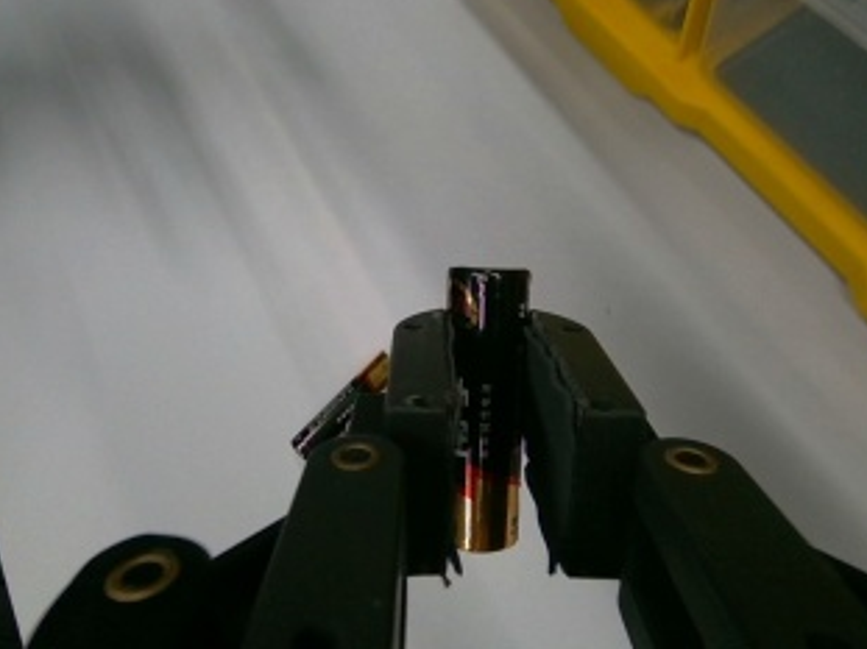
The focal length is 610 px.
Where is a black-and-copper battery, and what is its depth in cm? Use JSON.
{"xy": [486, 291], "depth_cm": 9.6}
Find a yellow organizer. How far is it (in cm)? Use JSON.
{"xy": [837, 79], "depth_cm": 17.5}
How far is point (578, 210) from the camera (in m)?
0.243
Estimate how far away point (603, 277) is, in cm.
23.2
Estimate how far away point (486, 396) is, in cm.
9.9
